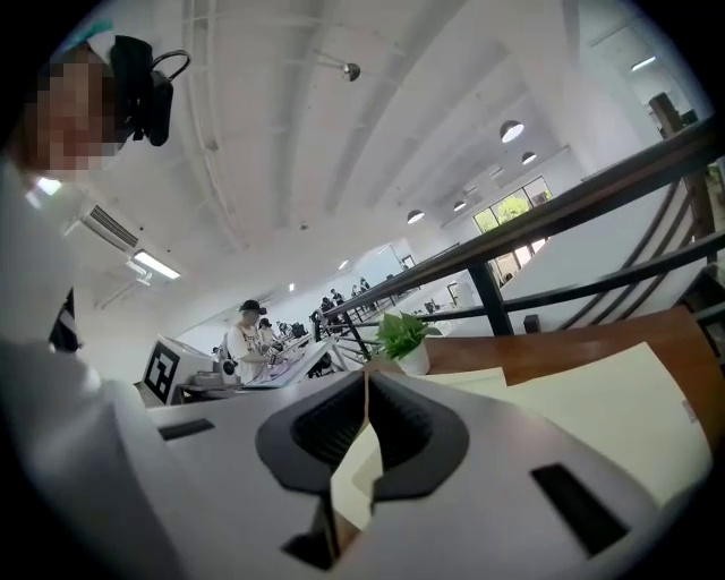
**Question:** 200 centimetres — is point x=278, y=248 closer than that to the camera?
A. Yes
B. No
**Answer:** B

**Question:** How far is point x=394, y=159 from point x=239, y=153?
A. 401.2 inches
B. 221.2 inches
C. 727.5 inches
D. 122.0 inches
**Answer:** D

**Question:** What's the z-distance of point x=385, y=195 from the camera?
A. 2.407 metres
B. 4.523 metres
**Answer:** B

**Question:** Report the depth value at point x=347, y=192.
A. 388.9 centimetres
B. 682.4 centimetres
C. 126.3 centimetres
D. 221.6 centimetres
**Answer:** A

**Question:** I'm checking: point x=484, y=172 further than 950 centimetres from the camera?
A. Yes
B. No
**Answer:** B

